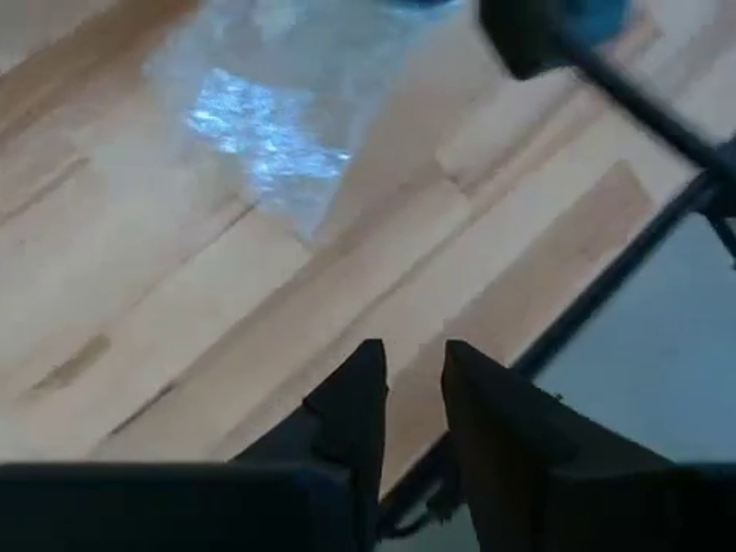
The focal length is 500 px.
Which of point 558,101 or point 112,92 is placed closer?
point 112,92

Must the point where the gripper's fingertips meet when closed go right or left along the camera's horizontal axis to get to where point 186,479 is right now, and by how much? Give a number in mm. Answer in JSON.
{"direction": "left", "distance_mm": 24}

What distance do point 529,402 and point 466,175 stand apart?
0.874 ft

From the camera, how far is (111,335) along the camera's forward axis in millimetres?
270

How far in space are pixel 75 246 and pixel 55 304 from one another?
33 mm

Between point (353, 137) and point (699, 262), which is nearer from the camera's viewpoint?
point (353, 137)

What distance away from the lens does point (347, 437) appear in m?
0.063

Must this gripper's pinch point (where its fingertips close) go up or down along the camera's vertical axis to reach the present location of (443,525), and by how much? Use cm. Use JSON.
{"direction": "down", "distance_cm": 12.6}

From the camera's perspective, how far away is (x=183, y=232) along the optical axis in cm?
28.0

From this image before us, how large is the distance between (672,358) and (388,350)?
4.326ft

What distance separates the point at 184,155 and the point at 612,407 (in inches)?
51.43

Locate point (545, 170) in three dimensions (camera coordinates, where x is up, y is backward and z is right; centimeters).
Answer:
(7.2, -33.8, 12.1)

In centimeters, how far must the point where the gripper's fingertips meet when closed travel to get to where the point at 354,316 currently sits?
19.4

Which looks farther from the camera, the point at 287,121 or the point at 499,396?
the point at 287,121

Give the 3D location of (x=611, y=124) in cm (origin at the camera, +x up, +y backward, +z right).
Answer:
(10.8, -35.2, 17.4)

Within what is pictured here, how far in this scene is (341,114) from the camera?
304 millimetres

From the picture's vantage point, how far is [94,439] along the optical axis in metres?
0.266

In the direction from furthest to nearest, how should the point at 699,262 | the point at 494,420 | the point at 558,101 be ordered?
the point at 699,262 → the point at 558,101 → the point at 494,420

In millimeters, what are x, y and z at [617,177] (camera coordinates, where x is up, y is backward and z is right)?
(71, -352, 178)

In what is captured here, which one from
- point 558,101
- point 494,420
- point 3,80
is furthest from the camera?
point 558,101

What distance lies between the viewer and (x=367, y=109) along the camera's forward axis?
0.309 meters

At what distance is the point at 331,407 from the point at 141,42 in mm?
282

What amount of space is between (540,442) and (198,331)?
0.248m

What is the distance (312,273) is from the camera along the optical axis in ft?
0.975

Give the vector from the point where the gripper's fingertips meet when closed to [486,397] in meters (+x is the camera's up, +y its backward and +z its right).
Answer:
(0.001, 0.033, 0.007)

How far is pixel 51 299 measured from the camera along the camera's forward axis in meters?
0.263

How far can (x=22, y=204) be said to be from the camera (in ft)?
0.856
